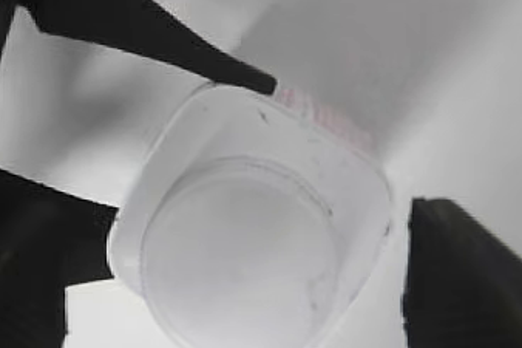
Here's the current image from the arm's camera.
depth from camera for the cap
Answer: Around 15 cm.
